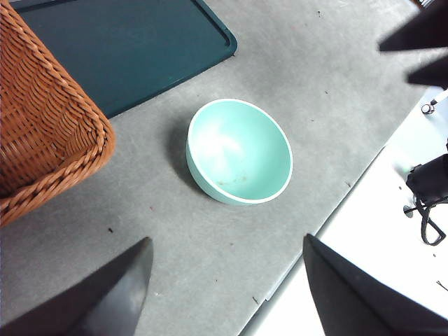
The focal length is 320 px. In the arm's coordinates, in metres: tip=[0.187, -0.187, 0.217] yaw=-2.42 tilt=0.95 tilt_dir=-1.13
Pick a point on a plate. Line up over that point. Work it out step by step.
Plate: at (126, 49)
Going straight down, the gripper lands at: (150, 309)
Error right in the image ≈ -0.067 m
Error up in the image ≈ 0.284 m
Image right, in the arm's axes = (cos(yaw), sin(yaw)) = (cos(-2.42), sin(-2.42)) = (-0.751, -0.661)
Image up, in the arm's axes = (-sin(yaw), cos(yaw)) = (0.661, -0.751)
Move = error right × image right + error up × image up = -0.067 × (-0.751, -0.661) + 0.284 × (0.661, -0.751) = (0.238, -0.169) m
Target = tip + move = (0.187, -0.187) + (0.238, -0.169) = (0.425, -0.356) m
Length of the move = √(0.238² + (-0.169)²) = 0.292 m
Lined up before the move (within 0.02 m)? 0.292 ≥ 0.02, so no
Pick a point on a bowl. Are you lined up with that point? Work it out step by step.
Bowl: at (239, 151)
Going straight down, the gripper lands at: (150, 309)
Error right in the image ≈ 0.086 m
Error up in the image ≈ 0.183 m
Image right, in the arm's axes = (cos(yaw), sin(yaw)) = (cos(-2.42), sin(-2.42)) = (-0.751, -0.661)
Image up, in the arm's axes = (-sin(yaw), cos(yaw)) = (0.661, -0.751)
Move = error right × image right + error up × image up = 0.086 × (-0.751, -0.661) + 0.183 × (0.661, -0.751) = (0.056, -0.194) m
Target = tip + move = (0.187, -0.187) + (0.056, -0.194) = (0.243, -0.381) m
Length of the move = √(0.056² + (-0.194)²) = 0.202 m
Lined up (within 0.02 m)? 0.202 ≥ 0.02, so no
